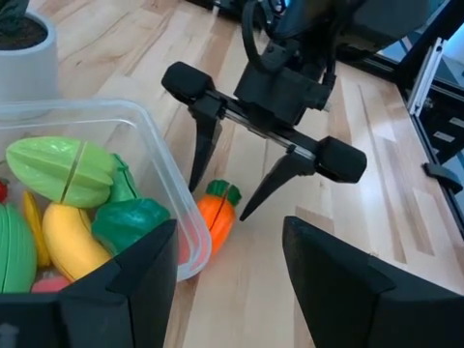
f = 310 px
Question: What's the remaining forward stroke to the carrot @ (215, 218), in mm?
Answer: Approx. 140 mm.

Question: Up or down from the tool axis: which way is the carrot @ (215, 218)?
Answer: Down.

